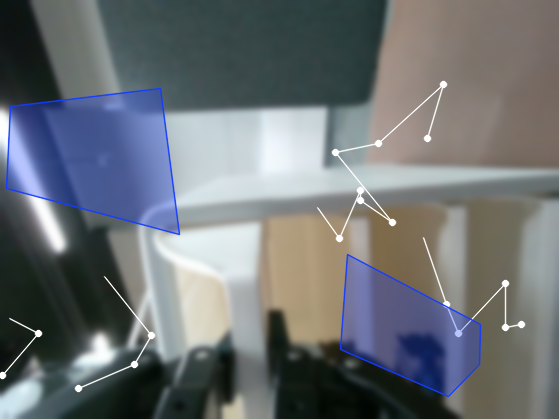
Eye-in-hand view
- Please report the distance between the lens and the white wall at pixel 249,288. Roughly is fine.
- 131 mm
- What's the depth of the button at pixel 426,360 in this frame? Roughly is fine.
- 258 mm
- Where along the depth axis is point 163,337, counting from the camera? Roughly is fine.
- 218 mm
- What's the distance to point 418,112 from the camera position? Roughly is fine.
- 466 mm
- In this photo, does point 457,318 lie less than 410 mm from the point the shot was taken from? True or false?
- true
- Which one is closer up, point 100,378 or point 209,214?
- point 100,378
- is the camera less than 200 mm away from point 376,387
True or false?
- true
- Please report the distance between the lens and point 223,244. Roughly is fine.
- 171 mm
